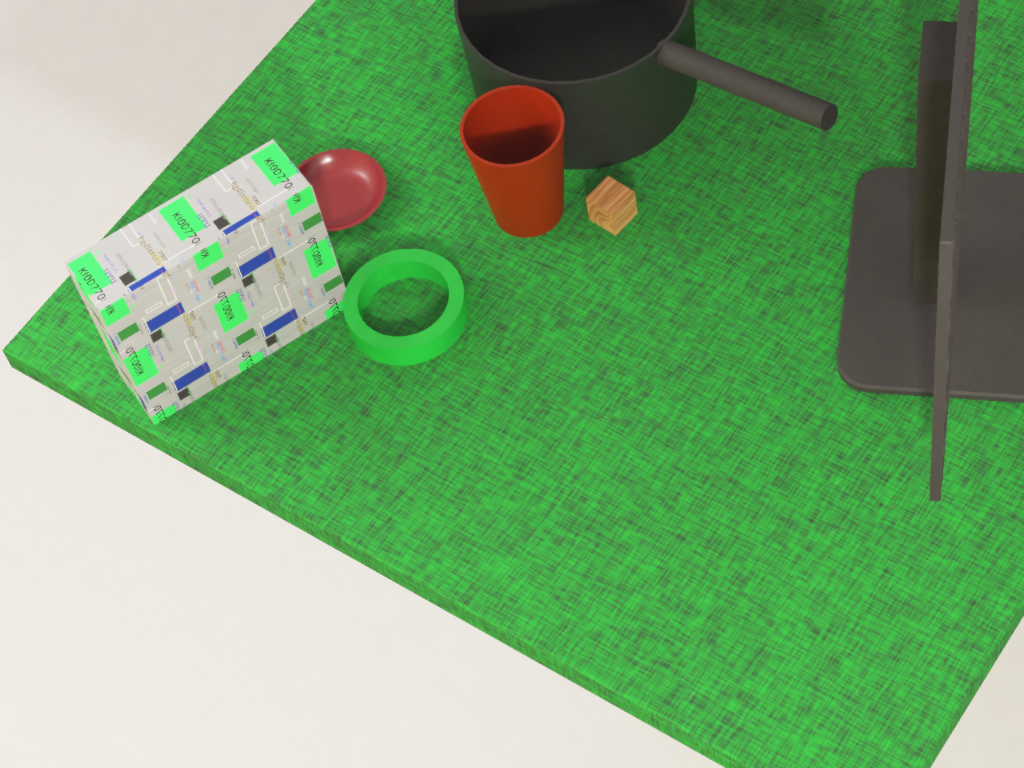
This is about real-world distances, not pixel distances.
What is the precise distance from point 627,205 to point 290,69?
0.36 meters

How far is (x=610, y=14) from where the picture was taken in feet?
6.67

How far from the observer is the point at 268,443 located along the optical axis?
6.020 feet

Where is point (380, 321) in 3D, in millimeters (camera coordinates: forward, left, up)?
(1887, 109, 52)

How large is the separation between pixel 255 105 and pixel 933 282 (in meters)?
0.63

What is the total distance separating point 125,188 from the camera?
9.928 feet

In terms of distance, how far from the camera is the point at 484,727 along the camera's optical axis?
2.53 metres

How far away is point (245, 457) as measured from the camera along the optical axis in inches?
72.07

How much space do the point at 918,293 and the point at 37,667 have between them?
127.4 cm

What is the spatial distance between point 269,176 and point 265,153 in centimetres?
2.4

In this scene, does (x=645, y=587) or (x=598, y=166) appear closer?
(x=645, y=587)

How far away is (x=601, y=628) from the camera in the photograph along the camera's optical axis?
1.71m

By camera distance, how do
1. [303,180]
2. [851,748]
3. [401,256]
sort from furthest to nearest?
[401,256], [303,180], [851,748]

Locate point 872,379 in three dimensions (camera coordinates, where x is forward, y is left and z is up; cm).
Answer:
(178.1, -28.1, 0.4)

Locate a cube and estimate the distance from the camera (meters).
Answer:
[611,205], 1.885 meters

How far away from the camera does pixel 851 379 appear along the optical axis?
5.853ft

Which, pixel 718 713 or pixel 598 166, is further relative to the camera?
pixel 598 166

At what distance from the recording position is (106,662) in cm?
263.6
